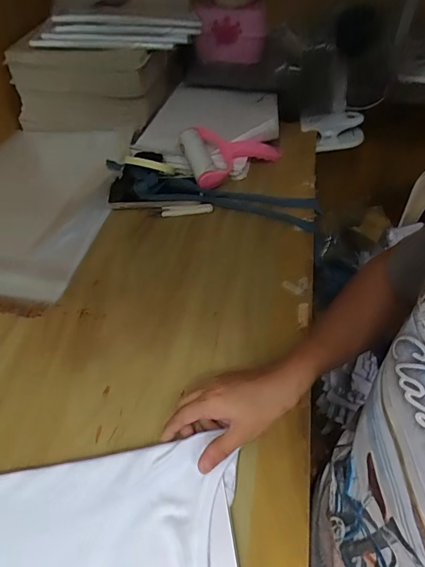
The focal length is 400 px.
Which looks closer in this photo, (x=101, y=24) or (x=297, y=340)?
(x=297, y=340)

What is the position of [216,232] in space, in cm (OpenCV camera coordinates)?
(0.7, -8.0, 62.6)

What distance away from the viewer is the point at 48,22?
2.322 feet

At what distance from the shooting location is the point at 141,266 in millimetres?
586

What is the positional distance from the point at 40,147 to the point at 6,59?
16.2 centimetres

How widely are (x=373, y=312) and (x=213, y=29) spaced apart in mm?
706

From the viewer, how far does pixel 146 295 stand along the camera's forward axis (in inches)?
21.48

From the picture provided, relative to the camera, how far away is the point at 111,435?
40.3 centimetres

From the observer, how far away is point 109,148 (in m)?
0.848

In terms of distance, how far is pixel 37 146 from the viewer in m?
0.822

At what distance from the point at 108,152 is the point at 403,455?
80.4cm

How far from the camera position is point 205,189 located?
67.4 cm

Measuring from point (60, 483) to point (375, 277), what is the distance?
355 mm

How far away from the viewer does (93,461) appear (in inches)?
14.50

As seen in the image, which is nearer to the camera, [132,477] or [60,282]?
[132,477]

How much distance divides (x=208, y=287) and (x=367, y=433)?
323 mm

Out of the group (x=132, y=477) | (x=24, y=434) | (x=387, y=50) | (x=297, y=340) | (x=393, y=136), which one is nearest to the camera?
(x=132, y=477)

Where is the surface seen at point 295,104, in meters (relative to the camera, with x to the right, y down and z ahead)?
(0.179, -0.384, 0.853)

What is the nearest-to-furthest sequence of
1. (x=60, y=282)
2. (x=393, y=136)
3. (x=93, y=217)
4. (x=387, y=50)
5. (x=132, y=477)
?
(x=132, y=477)
(x=60, y=282)
(x=93, y=217)
(x=387, y=50)
(x=393, y=136)

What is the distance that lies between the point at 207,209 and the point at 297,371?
0.366 meters

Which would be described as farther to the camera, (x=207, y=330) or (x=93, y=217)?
(x=93, y=217)

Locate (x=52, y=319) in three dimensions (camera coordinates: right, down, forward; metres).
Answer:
(-0.201, 0.045, 0.501)

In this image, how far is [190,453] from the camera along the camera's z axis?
367mm
